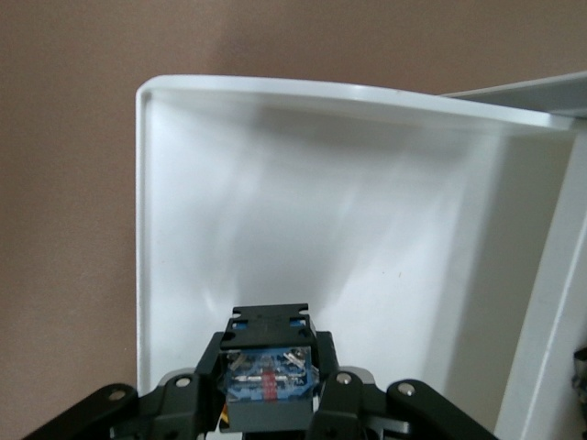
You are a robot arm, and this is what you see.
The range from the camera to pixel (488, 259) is 202 mm.
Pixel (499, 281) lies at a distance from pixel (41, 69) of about 286 mm.
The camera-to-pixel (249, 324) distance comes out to 144 mm.
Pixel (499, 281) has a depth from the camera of 198 mm.
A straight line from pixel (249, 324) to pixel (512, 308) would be 147 mm long.
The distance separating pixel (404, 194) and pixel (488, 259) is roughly 61 mm.
